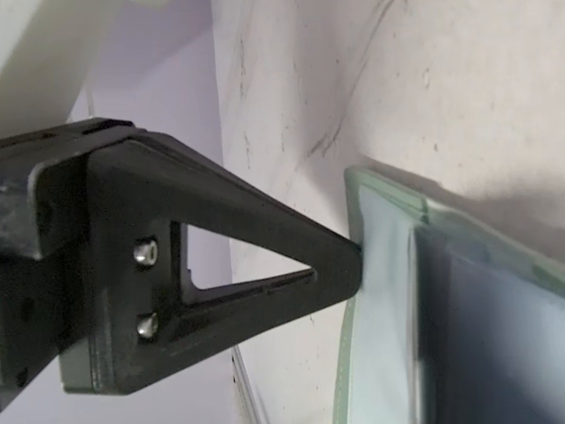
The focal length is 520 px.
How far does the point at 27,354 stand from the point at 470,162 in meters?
0.116

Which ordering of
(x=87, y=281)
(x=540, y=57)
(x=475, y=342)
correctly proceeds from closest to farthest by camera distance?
1. (x=540, y=57)
2. (x=475, y=342)
3. (x=87, y=281)

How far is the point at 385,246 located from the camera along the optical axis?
14.8cm

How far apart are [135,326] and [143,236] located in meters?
0.024

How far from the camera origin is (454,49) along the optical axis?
10.6cm

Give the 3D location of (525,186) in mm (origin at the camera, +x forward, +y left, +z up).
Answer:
(86, -44, 5)

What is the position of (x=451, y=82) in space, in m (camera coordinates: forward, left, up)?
(0.108, -0.037, 0.026)

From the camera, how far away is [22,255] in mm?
135

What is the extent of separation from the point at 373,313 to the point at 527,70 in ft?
0.312

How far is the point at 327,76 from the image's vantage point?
0.660ft

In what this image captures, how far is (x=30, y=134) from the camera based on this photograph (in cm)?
16.7

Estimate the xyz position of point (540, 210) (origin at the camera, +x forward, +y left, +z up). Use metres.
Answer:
(0.083, -0.045, 0.001)

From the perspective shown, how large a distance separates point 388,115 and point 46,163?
8.4cm

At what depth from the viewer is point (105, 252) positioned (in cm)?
15.4

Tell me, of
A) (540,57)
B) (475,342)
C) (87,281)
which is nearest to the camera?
(540,57)

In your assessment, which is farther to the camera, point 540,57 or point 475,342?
point 475,342

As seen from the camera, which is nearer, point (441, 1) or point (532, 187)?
point (532, 187)

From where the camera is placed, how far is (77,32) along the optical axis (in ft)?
0.538

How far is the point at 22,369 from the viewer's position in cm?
14.5

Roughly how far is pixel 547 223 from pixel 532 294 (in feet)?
0.041

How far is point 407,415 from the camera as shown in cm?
13.6

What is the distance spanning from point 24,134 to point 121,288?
0.048 m

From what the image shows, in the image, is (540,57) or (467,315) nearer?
(540,57)
